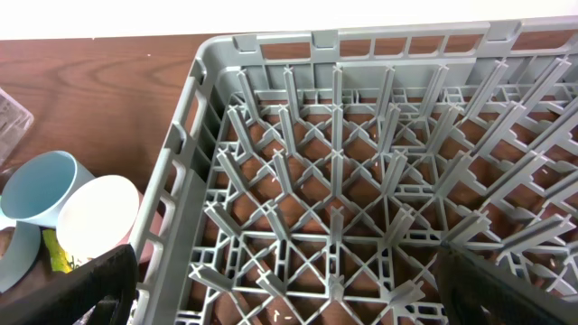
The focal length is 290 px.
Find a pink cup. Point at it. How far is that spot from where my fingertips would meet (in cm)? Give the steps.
Where the fingertips would meet: at (285, 268), depth ≈ 9.5 cm
Pink cup: at (97, 217), depth ≈ 26.3 cm
Forward = object depth − fingertip depth = 26.3 − 9.5 = 16.8 cm
Right of the fingertips ≈ -17.1 cm
Down from the fingertips ≈ 1.6 cm
Distance = √(forward² + right² + down²) = √(16.8² + (-17.1)² + 1.6²) = 24.0 cm
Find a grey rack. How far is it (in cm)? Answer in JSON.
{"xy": [500, 220], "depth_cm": 28.8}
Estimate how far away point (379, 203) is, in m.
0.308
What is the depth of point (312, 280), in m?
0.281
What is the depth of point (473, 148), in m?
0.321
